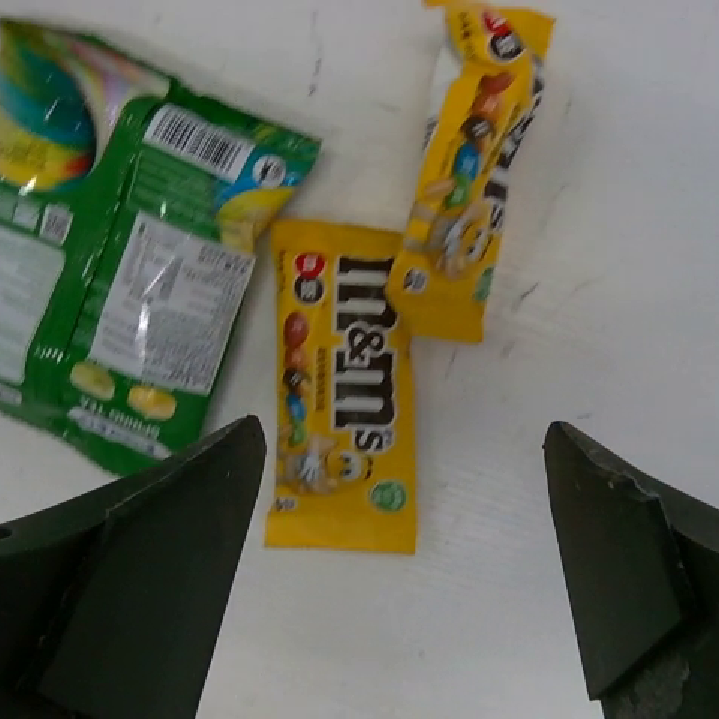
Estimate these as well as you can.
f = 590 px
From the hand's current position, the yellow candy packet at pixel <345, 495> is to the left.
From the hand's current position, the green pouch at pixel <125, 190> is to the left.
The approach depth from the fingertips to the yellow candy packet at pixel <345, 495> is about 3.6cm.
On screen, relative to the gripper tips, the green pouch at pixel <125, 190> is higher.
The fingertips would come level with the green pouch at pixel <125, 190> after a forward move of 11.0cm.
